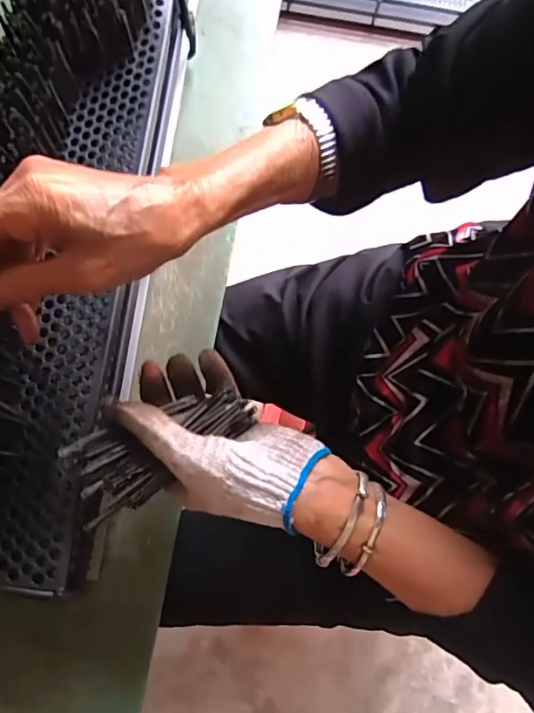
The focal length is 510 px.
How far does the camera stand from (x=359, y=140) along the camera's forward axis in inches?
14.38

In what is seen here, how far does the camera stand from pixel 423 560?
299 mm

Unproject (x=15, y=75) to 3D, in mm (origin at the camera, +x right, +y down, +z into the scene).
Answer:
(-198, -211, 404)

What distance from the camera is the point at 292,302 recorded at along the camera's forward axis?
1.786 ft

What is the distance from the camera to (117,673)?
0.38 m

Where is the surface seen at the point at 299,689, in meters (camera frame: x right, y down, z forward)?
(0.057, 0.642, 0.911)

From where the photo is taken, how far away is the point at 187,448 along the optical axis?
30.4 cm

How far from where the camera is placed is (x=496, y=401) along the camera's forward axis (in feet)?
1.01

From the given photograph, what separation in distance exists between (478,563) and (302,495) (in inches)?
4.70

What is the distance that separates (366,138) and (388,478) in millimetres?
244

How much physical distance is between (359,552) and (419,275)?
0.25m

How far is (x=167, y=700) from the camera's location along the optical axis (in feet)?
2.87

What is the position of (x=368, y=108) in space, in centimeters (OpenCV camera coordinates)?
(6.2, -15.5, 35.9)

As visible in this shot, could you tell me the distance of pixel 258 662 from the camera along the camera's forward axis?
0.92 meters

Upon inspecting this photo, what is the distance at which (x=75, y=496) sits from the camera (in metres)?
0.34
